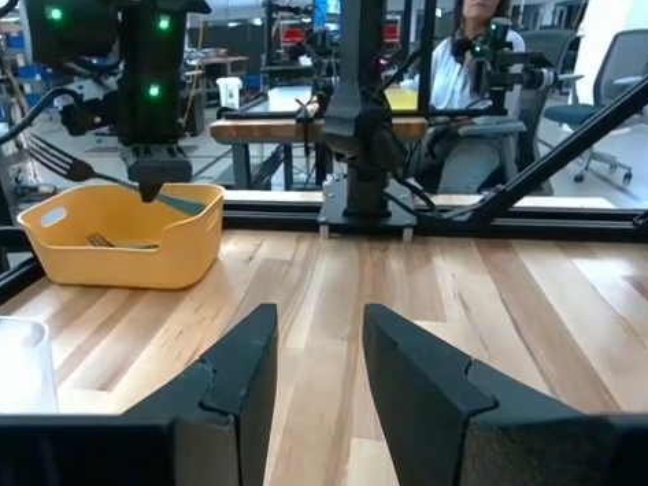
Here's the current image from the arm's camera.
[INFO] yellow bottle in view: no
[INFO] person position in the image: [447, 82]
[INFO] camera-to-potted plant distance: can't see any potted plant
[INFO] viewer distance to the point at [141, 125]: 39.5 centimetres
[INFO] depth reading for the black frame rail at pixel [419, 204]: 62.5 centimetres
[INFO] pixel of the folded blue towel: folded blue towel not found
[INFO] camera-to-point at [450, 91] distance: 189.4 centimetres
